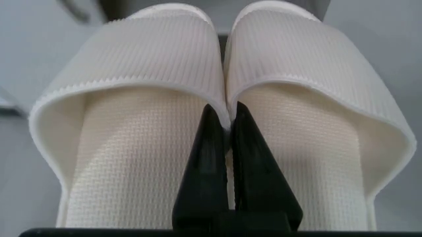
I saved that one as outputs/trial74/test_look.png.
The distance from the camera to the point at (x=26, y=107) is 39.6 cm.
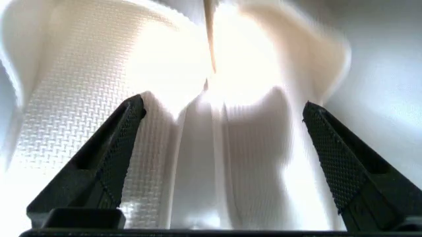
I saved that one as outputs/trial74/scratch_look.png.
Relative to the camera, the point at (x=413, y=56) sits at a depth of 27.5 cm.
